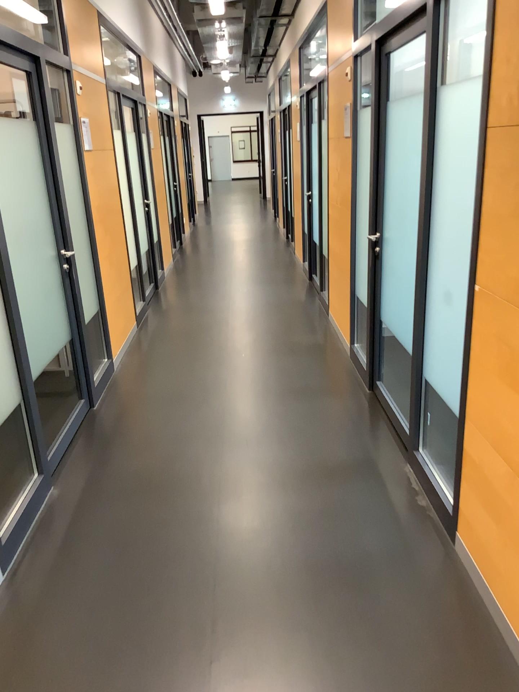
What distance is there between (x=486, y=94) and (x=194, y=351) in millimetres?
3250

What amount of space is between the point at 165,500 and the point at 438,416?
1515mm

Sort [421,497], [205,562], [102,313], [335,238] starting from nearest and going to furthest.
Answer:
[205,562] → [421,497] → [102,313] → [335,238]

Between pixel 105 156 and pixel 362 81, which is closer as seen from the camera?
pixel 362 81

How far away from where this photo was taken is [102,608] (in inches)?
81.7

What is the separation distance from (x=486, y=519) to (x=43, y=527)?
184cm

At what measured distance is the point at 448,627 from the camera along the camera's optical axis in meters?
1.93

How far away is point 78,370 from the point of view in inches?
140

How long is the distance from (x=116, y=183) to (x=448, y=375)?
3.37m

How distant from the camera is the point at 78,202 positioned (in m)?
3.60

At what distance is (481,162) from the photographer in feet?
5.89

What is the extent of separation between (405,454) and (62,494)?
5.66 ft

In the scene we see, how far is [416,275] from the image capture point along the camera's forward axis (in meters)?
2.57

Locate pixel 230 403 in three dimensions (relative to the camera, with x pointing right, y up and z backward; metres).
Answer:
(-0.18, -0.41, -3.68)

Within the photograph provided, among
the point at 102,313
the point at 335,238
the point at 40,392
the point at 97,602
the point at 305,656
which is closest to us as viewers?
the point at 305,656

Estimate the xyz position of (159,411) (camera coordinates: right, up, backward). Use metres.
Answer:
(-0.62, -0.46, -3.61)

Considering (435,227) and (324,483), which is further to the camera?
(324,483)

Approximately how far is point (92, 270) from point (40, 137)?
1.02 m

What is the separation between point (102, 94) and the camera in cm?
442

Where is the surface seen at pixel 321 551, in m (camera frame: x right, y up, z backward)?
(0.25, -0.86, -2.31)

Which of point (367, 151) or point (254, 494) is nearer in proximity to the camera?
point (254, 494)

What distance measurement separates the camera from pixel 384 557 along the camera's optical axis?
7.42ft

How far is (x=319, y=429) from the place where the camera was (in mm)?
3293
